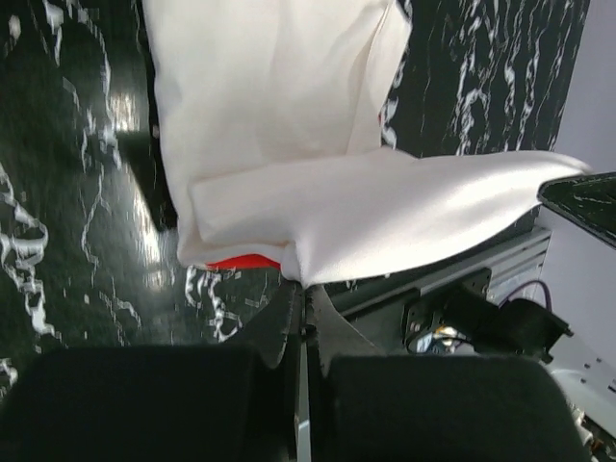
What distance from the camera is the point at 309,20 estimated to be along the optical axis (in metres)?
0.287

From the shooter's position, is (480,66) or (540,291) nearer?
(480,66)

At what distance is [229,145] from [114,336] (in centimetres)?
17.6

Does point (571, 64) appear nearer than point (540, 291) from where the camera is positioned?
Yes

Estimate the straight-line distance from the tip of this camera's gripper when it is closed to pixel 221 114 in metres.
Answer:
0.175

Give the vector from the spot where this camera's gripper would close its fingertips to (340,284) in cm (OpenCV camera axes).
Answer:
(3.8, 3.9, 28.8)

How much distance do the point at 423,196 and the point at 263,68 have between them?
181 millimetres

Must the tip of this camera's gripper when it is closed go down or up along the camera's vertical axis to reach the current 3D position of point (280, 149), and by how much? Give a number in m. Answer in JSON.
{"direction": "up", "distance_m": 0.089}

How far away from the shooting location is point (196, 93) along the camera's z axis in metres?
0.257

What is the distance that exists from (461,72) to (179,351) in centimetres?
47.5

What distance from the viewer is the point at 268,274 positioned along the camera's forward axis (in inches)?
14.30

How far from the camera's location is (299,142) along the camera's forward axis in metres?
0.316

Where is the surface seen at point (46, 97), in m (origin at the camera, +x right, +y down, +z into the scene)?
(-0.157, -0.082, 0.222)

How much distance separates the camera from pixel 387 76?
350 millimetres

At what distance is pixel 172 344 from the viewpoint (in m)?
0.329

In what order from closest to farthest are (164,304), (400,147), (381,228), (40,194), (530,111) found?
(381,228) < (40,194) < (164,304) < (400,147) < (530,111)

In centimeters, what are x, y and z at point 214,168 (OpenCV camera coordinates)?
(-7.0, -4.8, 27.4)

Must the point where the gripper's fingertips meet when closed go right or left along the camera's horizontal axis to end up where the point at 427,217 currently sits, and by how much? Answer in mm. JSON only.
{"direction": "right", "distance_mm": 52}

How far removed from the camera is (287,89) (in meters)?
0.296

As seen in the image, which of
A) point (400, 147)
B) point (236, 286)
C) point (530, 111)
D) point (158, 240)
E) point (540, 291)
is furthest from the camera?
point (540, 291)

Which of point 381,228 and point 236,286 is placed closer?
point 381,228

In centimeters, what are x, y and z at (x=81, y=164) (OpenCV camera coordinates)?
(-15.0, -4.6, 24.4)

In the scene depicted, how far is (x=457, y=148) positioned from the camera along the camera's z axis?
0.469 meters

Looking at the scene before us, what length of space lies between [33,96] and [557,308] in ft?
2.891

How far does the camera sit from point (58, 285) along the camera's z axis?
25.9cm

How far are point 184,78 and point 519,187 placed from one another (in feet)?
0.726

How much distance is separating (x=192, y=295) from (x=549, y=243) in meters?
0.701
